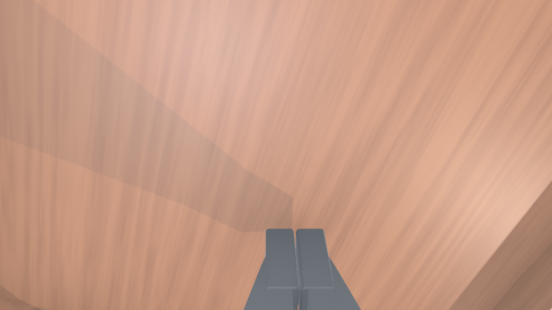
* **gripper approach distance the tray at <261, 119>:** 9 mm
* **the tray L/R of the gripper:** left
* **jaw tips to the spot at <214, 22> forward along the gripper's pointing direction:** 9 mm
